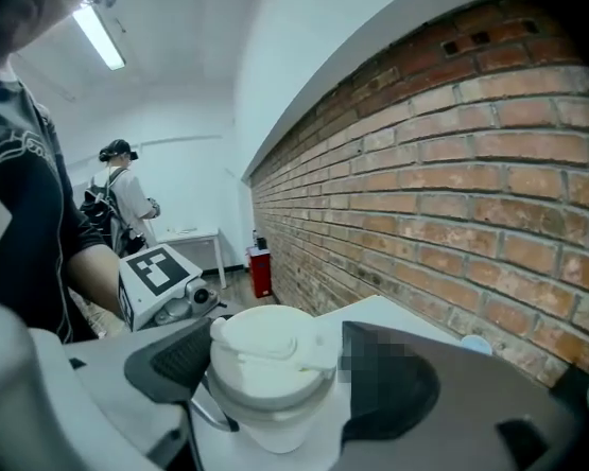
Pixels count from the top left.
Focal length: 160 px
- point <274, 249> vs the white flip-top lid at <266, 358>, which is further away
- I'd go with point <274, 249>.
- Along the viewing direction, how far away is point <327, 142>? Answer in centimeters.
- Around 59.8 cm.
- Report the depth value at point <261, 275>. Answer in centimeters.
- Depth: 166.4 cm.
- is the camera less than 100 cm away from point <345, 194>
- Yes.
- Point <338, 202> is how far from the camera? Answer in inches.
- It's about 23.7 in away.
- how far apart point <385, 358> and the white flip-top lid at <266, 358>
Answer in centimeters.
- It comes to 5.5 cm.
